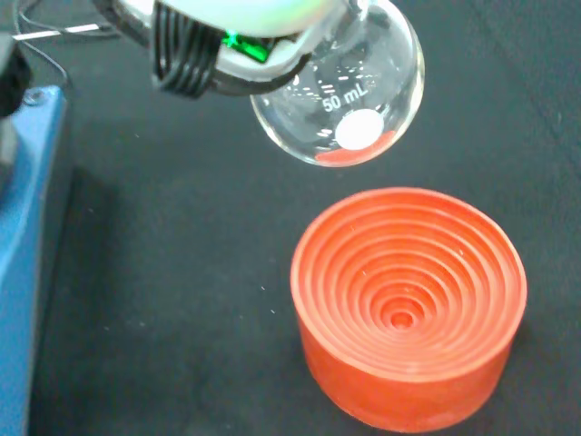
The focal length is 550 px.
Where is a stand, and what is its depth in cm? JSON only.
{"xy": [408, 310], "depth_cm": 26.7}
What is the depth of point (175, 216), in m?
0.337
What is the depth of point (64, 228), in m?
0.335
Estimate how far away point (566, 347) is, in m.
0.260
